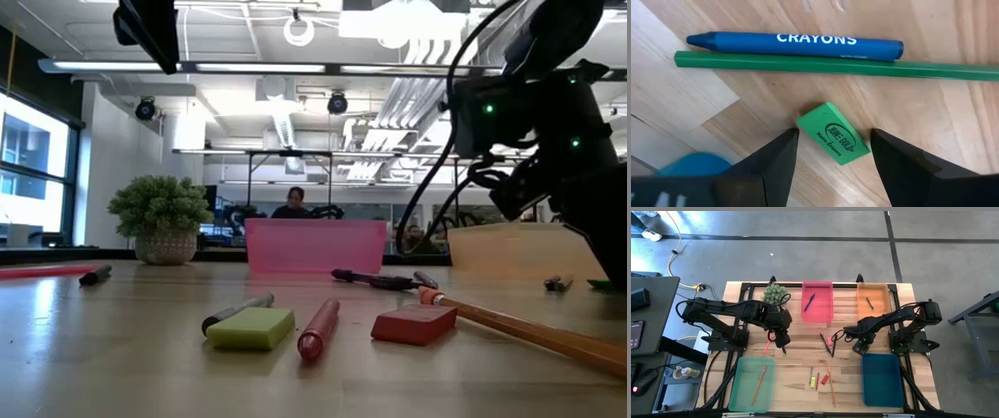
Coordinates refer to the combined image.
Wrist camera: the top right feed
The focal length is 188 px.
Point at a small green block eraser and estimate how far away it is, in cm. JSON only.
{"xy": [831, 141], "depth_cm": 10.0}
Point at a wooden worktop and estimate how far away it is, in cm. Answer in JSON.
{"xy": [953, 132], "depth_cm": 10.3}
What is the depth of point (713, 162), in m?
0.106
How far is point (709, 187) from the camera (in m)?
0.036
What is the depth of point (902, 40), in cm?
7.4
